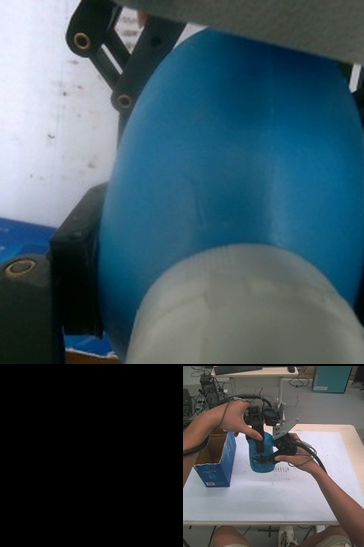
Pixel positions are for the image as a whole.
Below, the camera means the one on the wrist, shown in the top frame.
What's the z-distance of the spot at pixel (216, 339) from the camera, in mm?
roughly 45mm
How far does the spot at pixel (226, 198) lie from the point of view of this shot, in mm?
roughly 65mm
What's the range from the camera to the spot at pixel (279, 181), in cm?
roughly 6.5cm
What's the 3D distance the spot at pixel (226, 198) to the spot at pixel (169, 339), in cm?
roughly 2.8cm
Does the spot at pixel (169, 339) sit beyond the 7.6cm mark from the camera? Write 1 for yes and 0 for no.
0
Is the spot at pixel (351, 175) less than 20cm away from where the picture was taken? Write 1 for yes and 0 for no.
1
